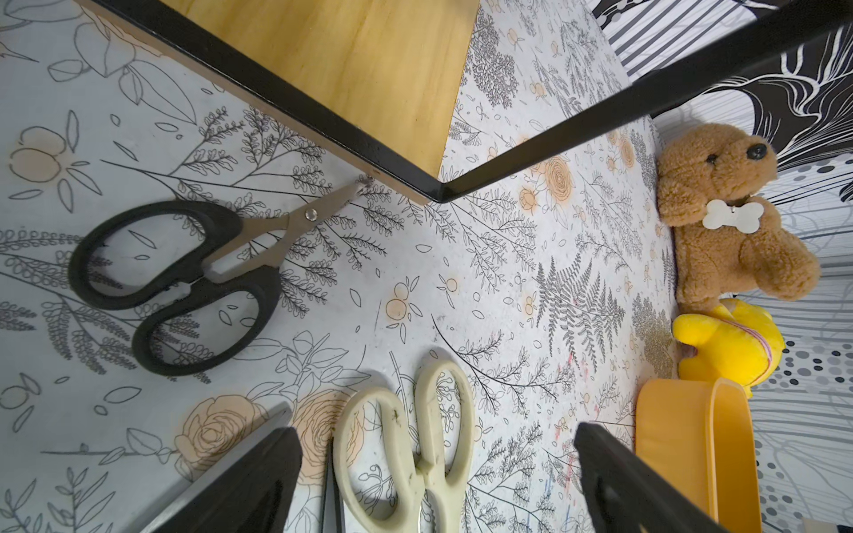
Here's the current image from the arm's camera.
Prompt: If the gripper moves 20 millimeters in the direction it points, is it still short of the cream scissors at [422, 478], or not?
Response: Yes.

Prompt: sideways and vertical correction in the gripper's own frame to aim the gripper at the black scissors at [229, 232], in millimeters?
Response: Left 81 millimeters, up 46 millimeters.

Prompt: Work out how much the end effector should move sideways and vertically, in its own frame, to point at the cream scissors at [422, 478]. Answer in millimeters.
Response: Left 5 millimeters, down 75 millimeters.

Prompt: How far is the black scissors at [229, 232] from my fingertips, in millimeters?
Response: Approximately 106 millimeters.

